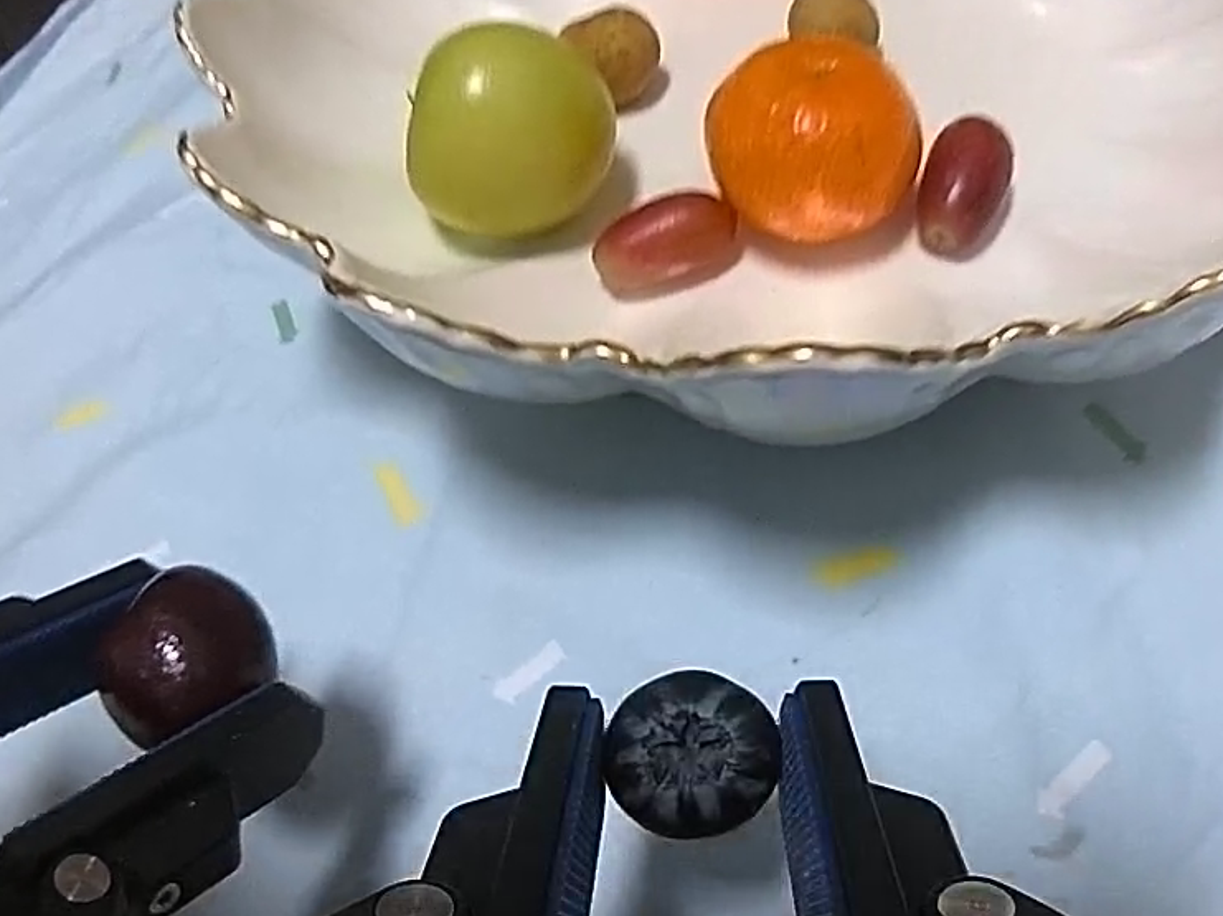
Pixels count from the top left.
Would a sticker reading 'bigger of the pair' be misplaced if it went on the dark purple round grape at column 687, row 753 rather than the round green apple?
a: no
b: yes
b
Starting at the round green apple in the picture, which horizontal direction leads away from the mandarin at column 816, row 127, right or left?
a: left
b: right
a
After mirroring the image horizontally, which of the two has the larger x coordinate, the round green apple or the dark red round cherry at column 192, row 641?
a: the dark red round cherry
b: the round green apple
a
Which direction, right or left, would a camera pan that heads toward the mandarin at column 816, row 127?
a: right
b: left
a
With a single light equally far from each, which of the dark purple round grape at column 687, row 753 or the round green apple would shade a tinier patch of the surface behind it?
a: the dark purple round grape
b: the round green apple
a
